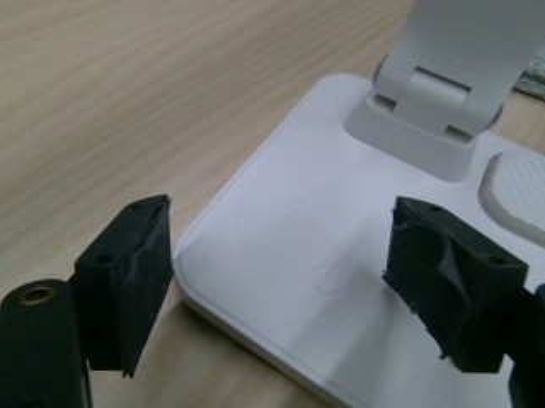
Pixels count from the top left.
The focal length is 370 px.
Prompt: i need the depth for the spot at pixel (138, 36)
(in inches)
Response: 7.8 inches

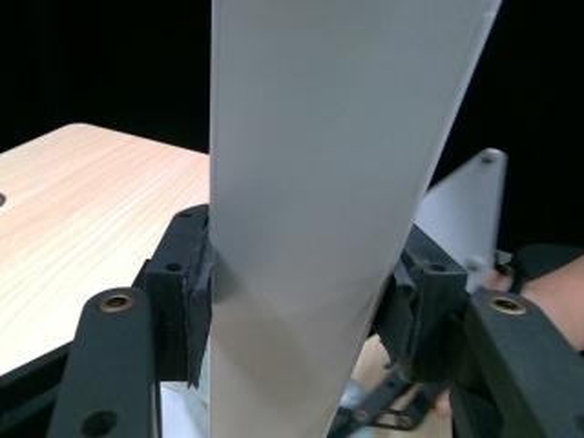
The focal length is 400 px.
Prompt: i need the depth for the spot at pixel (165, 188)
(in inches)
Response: 20.0 inches

